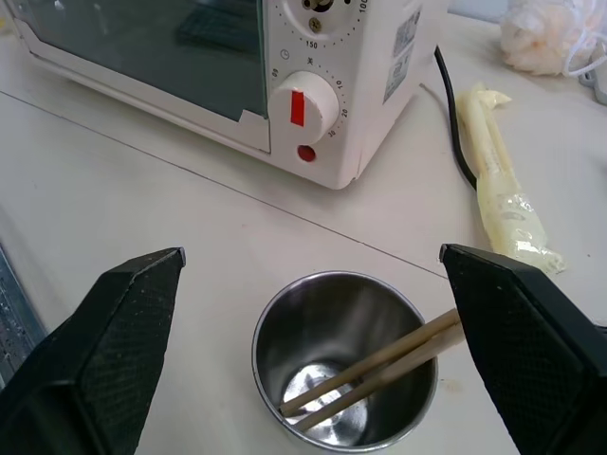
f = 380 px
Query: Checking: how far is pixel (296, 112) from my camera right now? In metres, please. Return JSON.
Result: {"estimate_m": 0.213}
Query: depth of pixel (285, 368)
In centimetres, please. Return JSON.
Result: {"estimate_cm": 18.9}
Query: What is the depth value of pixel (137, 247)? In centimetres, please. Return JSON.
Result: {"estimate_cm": 25.9}
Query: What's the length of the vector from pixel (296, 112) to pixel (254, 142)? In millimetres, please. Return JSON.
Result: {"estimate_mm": 64}
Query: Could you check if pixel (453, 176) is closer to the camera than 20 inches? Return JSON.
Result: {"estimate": true}
